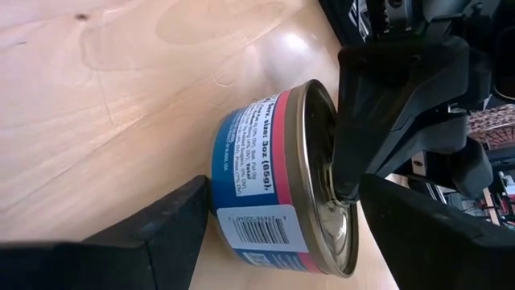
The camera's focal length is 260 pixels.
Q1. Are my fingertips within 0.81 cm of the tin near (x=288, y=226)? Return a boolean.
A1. false

